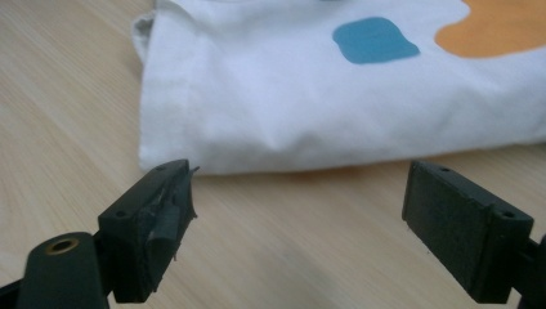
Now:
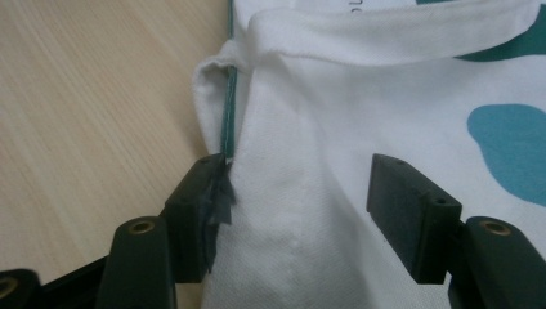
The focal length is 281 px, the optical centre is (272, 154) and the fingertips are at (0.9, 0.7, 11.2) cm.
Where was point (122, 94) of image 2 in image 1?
[91, 60]
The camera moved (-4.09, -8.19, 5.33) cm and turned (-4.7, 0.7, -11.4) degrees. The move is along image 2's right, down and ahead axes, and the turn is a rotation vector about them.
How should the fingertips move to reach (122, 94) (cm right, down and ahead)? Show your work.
Match in image 1: (91, 60)
Lens distortion: small
With the camera's turn undone = (91, 60) rotated by (4.7, -0.7, 11.4) degrees = (105, -4)
Shift in y = -4 - 94 = -98 px
Pixels from centre = -4 - 154 = -158 px
Depth = (focal length × move down - pixels from centre × move ahead) / shift = (281 × (-8.19) - (-158) × 5.33) / (-98) = (-2301.39 - (-842.14)) / (-98) = -1459.25 / (-98) = 14.9 cm
Right of the camera = (x - centre x) × depth / focal length = (122 - 272) × 14.9 / 281 = -8.0 cm
Down from the camera = (y - centre y) × depth / focal length = (94 - 154) × 14.9 / 281 = -3.2 cm
Offset = (right, down, depth) - fingertips = (-8.0, -3.2, 14.9) - (0.9, 0.7, 11.2) = (-8.9, -3.9, 3.7) cm
Would closing now pinch that exact spot? no
